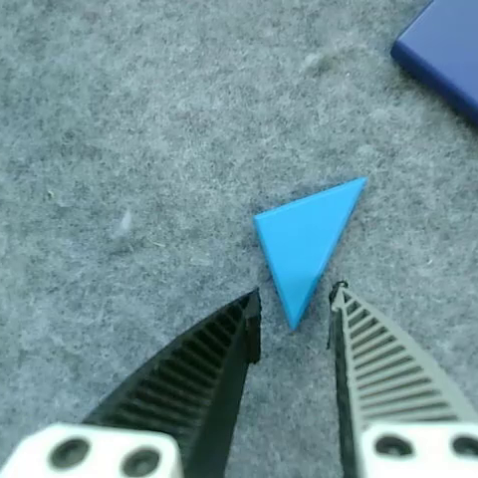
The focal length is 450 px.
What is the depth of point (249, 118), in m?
0.141
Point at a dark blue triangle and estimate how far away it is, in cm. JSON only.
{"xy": [462, 47], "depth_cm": 12.4}
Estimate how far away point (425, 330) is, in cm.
12.9
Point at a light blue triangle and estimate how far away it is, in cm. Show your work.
Pixel: (298, 233)
Edges: (254, 218), (330, 254)
Apparent size = √((330 - 254)² + (254 - 218)²) = 84 px
Actual size ≈ 2.4 cm
Distance = focal length · actual size / apparent size = 450 · 2.4 / 84 = 12.9 cm
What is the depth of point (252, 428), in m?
0.134
